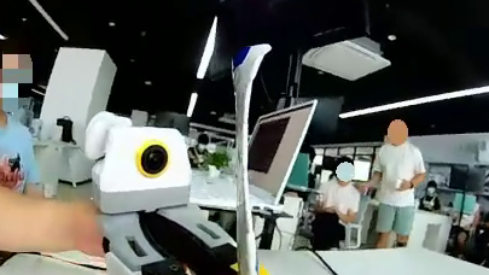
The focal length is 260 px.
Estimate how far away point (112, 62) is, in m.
3.960
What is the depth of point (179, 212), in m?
0.194
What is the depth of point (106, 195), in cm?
15.6
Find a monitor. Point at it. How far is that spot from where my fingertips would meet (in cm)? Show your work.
Where the fingertips would meet: at (272, 267), depth ≈ 12.8 cm
Monitor: at (280, 132), depth ≈ 64.1 cm
Forward = object depth - fingertip depth = 64.1 - 12.8 = 51.3 cm
Right of the fingertips ≈ 6.3 cm
Down from the fingertips ≈ -13.5 cm
Straight-line distance = √(forward² + right² + down²) = √(51.3² + 6.3² + (-13.5)²) = 53.4 cm
